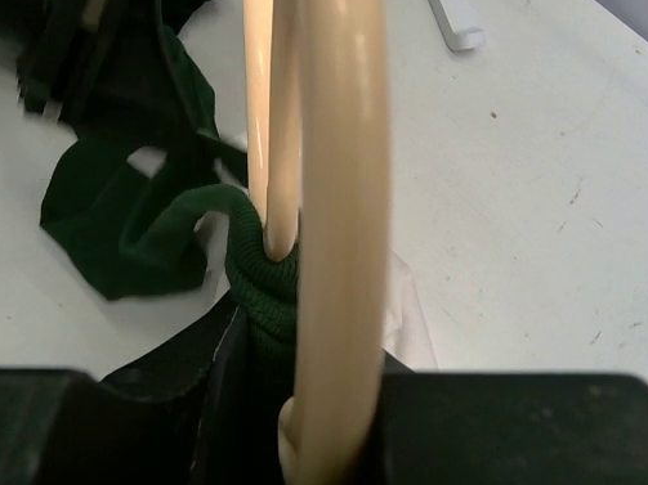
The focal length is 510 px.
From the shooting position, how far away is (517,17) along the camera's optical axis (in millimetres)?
553

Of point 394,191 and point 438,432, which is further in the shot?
point 394,191

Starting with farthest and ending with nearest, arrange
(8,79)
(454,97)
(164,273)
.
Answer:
(454,97) → (8,79) → (164,273)

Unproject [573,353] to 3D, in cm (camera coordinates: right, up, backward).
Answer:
(21.7, -9.6, -44.7)

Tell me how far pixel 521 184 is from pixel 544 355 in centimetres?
16.1

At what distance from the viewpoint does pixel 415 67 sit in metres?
0.510

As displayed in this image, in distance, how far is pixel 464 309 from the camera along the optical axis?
1.451ft

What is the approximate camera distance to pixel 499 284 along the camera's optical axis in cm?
45.5

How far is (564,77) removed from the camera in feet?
1.764

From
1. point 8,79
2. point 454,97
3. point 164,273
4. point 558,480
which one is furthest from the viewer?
point 454,97

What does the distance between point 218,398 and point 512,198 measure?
18.11 inches

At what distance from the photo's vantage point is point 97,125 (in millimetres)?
247

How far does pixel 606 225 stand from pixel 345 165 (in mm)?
511

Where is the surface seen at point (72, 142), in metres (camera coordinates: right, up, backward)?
(-0.220, 0.088, -0.429)

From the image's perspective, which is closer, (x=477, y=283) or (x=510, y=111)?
(x=477, y=283)

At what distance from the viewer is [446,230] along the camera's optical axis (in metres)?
0.462

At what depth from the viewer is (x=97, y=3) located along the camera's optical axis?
20.1 centimetres

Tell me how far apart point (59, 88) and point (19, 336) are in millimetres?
241

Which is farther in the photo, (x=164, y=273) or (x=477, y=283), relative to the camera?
(x=477, y=283)

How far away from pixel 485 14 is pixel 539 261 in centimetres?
27.9

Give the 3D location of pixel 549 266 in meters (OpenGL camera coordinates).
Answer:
(0.206, -0.022, -0.468)

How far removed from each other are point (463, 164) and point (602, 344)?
202 mm

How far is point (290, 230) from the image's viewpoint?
11.3cm
